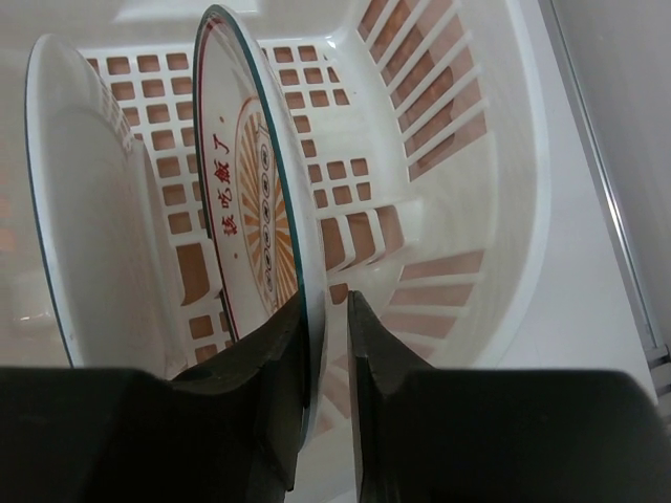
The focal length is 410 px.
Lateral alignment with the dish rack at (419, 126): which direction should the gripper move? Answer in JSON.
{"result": "right"}

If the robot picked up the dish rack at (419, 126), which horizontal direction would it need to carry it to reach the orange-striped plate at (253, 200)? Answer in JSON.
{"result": "left"}

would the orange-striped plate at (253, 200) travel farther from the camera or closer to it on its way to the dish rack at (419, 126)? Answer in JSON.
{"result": "farther"}

